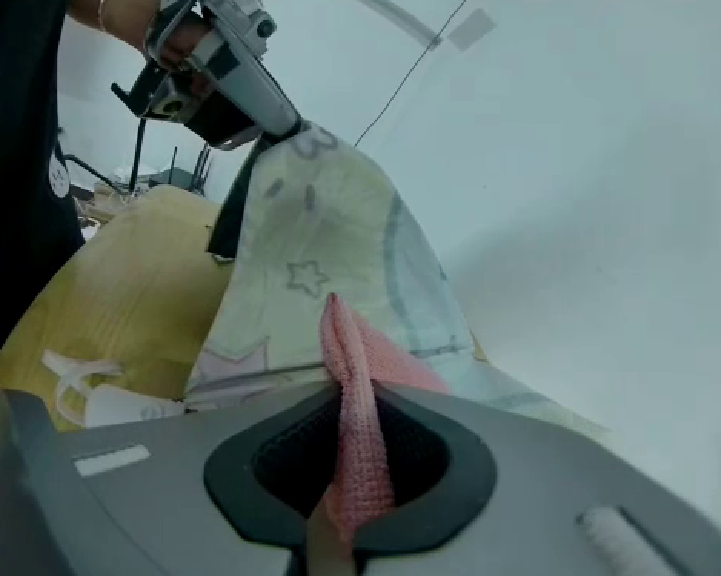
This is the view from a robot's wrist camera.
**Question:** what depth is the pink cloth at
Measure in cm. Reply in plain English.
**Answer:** The estimated depth of the pink cloth from the camera is 9.5cm.

